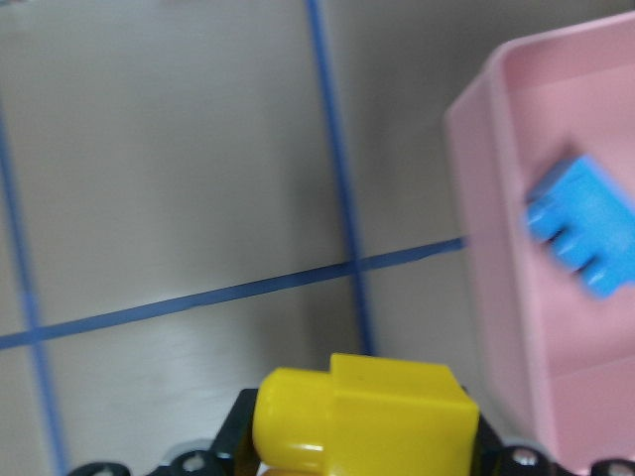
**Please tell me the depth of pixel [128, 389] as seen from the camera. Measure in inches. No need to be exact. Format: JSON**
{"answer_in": 14}

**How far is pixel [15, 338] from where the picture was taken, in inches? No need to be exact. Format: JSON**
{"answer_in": 13}

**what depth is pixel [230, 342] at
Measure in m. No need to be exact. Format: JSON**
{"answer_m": 0.35}

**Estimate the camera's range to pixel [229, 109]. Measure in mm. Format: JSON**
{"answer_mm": 340}

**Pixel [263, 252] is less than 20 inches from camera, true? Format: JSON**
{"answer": true}

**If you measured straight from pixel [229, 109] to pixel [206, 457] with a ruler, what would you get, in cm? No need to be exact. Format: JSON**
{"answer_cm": 28}

